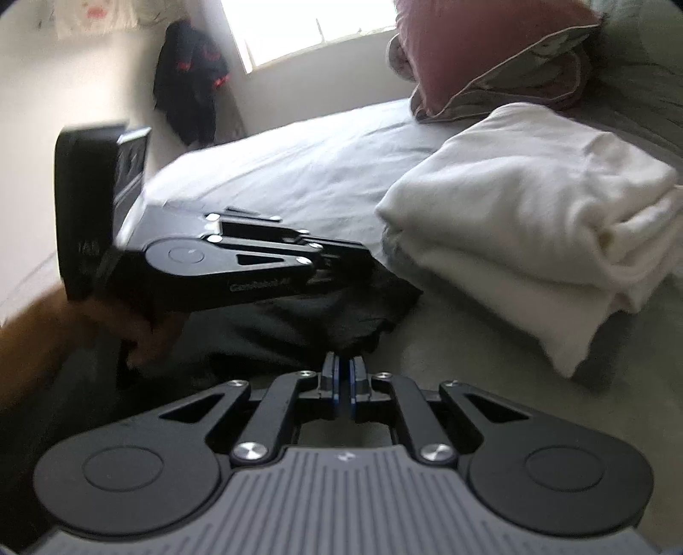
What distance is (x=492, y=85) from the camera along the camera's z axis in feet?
1.823

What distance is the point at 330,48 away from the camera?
1.914m

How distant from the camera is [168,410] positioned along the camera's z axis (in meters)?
0.067

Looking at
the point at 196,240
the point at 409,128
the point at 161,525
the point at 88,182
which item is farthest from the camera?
the point at 409,128

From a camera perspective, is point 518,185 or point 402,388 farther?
point 518,185

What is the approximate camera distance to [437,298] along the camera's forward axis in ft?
0.698

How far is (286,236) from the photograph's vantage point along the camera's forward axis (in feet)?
0.725

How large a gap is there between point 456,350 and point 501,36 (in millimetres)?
540

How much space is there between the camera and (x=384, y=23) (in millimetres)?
1793

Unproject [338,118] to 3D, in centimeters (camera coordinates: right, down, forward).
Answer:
(-2.4, -63.6, 111.1)

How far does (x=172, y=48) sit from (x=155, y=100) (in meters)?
0.466

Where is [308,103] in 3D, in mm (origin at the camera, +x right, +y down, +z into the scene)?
(-287, -1419, 2218)

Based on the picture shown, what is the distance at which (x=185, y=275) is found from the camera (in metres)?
0.132

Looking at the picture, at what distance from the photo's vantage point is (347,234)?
1.051ft

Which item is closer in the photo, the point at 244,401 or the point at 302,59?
the point at 244,401

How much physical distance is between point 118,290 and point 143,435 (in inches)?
4.99

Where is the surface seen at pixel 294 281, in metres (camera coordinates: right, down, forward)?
(-0.028, -0.001, 0.175)

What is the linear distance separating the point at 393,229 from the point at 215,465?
0.203 metres

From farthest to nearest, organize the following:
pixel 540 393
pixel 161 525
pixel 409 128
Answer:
pixel 409 128 > pixel 540 393 > pixel 161 525

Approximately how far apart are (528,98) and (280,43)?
2.339 meters

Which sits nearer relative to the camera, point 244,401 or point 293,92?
point 244,401

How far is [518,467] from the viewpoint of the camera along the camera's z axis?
0.047m

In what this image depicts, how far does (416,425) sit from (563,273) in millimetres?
89
